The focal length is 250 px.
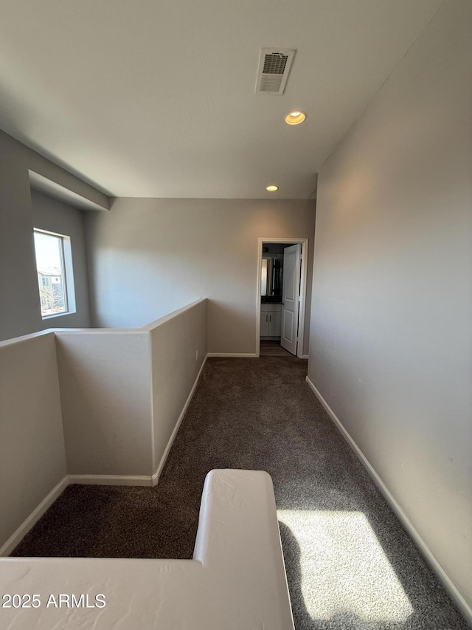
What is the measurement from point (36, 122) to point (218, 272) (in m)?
2.64

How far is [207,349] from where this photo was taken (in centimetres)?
431

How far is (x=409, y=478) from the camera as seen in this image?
135 cm

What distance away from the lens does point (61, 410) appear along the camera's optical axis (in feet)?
5.15

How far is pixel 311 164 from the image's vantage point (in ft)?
9.02

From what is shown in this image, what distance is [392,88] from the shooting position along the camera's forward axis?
60.1 inches

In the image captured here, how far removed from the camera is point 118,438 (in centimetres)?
161

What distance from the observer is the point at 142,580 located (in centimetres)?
30

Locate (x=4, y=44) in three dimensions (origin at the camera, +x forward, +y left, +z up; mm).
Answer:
(1392, 1302, 1521)

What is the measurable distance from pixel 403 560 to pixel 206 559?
150 centimetres

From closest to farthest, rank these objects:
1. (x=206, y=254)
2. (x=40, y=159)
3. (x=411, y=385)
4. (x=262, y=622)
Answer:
(x=262, y=622)
(x=411, y=385)
(x=40, y=159)
(x=206, y=254)

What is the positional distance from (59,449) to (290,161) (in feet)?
10.7

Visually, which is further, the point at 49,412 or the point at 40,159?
the point at 40,159

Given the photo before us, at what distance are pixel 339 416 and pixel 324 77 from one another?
8.45ft

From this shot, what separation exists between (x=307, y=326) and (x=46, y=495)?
3751 mm

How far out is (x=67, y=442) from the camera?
1602 mm

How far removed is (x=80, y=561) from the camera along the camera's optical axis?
32 cm

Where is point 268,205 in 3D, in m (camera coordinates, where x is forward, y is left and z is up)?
(3.99, -0.52, 1.76)

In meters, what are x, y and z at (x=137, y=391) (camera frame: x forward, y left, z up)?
(1.57, 0.63, -0.49)

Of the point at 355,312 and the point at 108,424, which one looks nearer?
the point at 108,424

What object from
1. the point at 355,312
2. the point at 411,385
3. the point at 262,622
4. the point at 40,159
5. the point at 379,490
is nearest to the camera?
the point at 262,622

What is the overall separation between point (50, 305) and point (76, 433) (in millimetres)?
2741

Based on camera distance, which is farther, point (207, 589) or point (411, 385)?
point (411, 385)
